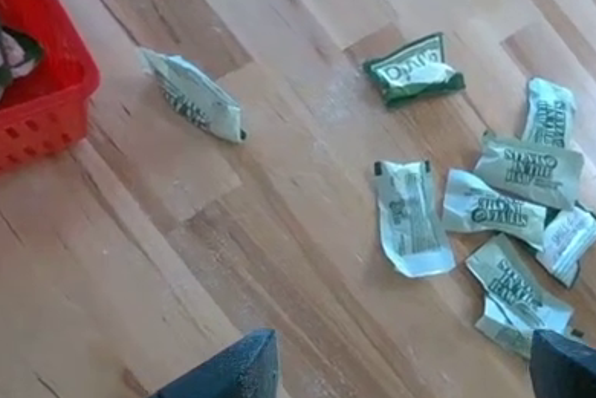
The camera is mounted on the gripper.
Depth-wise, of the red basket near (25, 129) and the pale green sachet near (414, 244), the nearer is the red basket.
